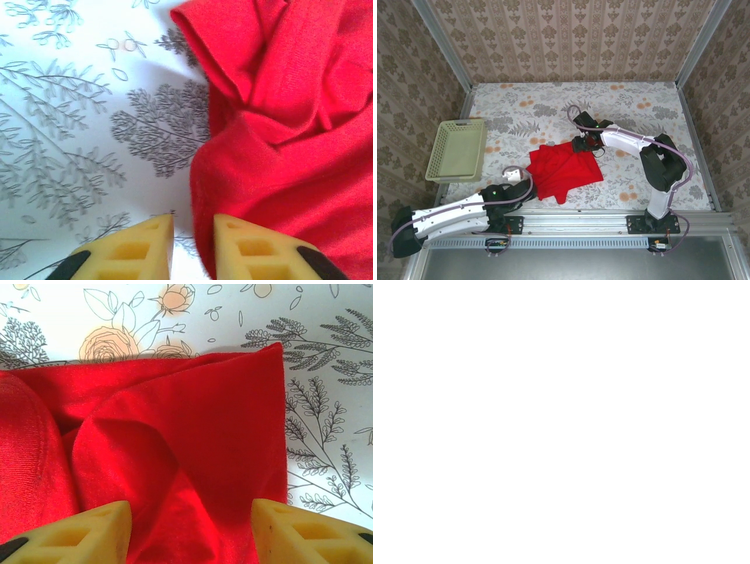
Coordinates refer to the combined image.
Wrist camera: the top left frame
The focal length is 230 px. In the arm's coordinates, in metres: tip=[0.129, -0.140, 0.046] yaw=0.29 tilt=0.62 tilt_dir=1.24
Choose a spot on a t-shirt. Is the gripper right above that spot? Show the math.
T-shirt: at (291, 116)
Spot straight below the gripper: (168, 204)
Gap right in the image ≈ 0.057 m
Gap up in the image ≈ 0.047 m
Image right, in the arm's axes = (cos(yaw), sin(yaw)) = (cos(0.29), sin(0.29)) = (0.958, 0.286)
Image up, in the arm's axes = (-sin(yaw), cos(yaw)) = (-0.286, 0.958)
Move = gap right × image right + gap up × image up = 0.057 × (0.958, 0.286) + 0.047 × (-0.286, 0.958) = (0.041, 0.061) m
Goal = tip + move = (0.129, -0.140) + (0.041, 0.061) = (0.170, -0.079) m
Length of the move = √(0.041² + 0.061²) = 0.073 m
Lined up (within 0.02 m)? 0.073 ≥ 0.02, so no
